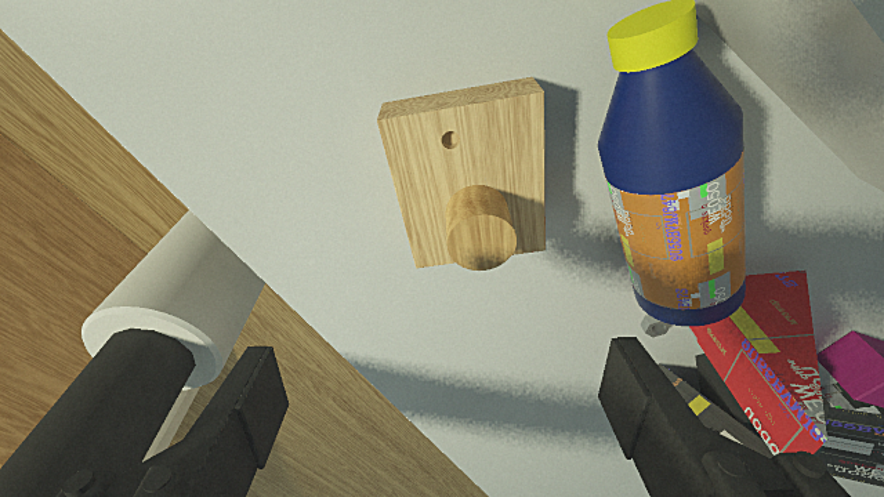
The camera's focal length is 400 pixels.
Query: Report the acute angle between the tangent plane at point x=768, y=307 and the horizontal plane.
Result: 90°
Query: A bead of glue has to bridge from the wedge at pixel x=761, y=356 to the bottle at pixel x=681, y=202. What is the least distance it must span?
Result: 3.0 centimetres
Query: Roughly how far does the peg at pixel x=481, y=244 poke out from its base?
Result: 2.8 centimetres
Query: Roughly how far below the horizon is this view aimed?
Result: 53°
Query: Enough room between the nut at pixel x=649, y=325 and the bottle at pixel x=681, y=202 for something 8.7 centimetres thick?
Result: no
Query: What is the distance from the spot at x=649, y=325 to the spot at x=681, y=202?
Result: 14.6 centimetres
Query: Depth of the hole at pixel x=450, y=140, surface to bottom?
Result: 0.5 centimetres
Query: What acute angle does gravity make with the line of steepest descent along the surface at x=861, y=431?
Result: 62°
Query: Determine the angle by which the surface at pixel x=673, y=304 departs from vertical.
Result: 55°
